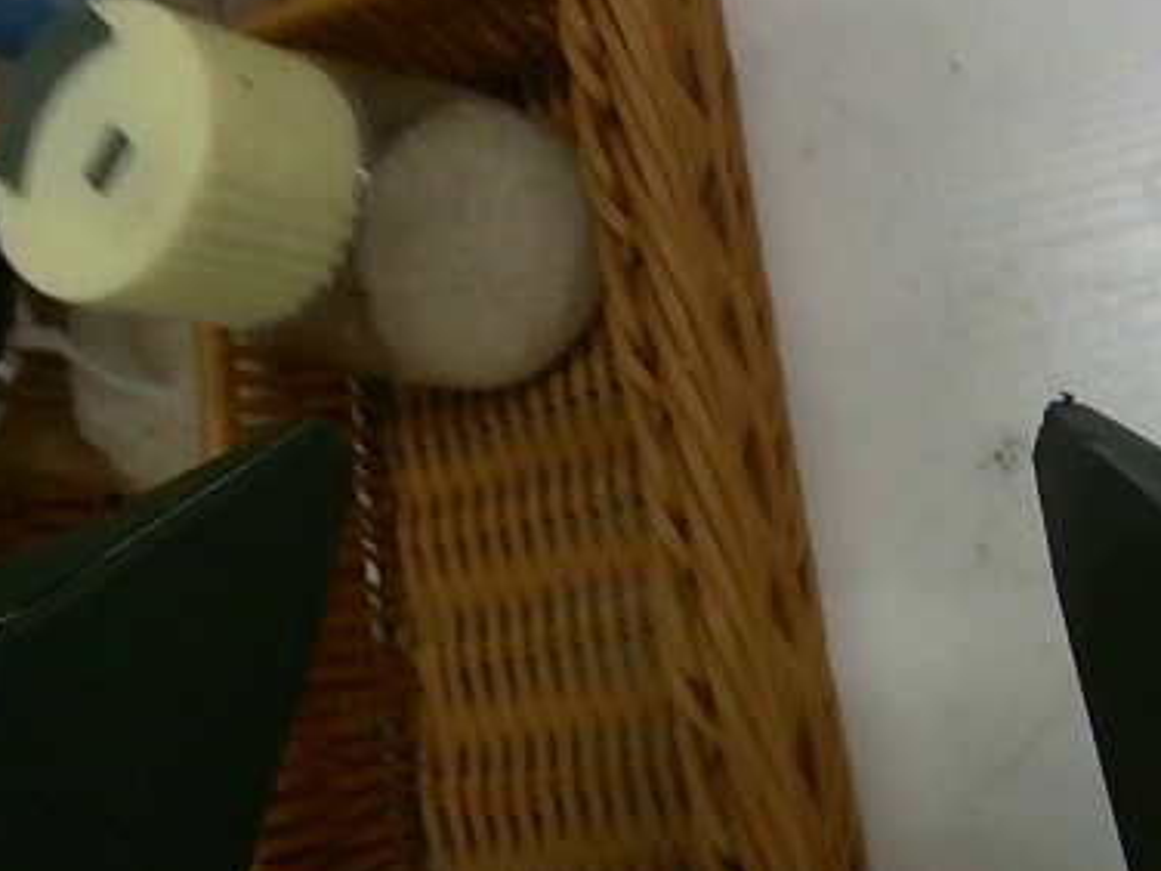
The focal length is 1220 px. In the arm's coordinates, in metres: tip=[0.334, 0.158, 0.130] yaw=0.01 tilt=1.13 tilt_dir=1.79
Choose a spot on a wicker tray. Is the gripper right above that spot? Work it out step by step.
Wicker tray: pixel (569, 782)
Spot straight below the gripper: (917, 480)
Error right in the picture ≈ -0.075 m
Error up in the picture ≈ -0.059 m
Picture right, in the arm's axes = (cos(yaw), sin(yaw)) = (cos(0.01), sin(0.01)) = (1.000, 0.010)
Picture up, in the arm's axes = (-sin(yaw), cos(yaw)) = (-0.010, 1.000)
Move = error right × picture right + error up × picture up = -0.075 × (1.000, 0.010) + (-0.059) × (-0.010, 1.000) = (-0.074, -0.060) m
Goal = tip + move = (0.334, 0.158) + (-0.074, -0.060) = (0.260, 0.098) m
Length of the move = √((-0.074)² + (-0.060)²) = 0.095 m
Lined up (within 0.02 m)? 0.095 ≥ 0.02, so no
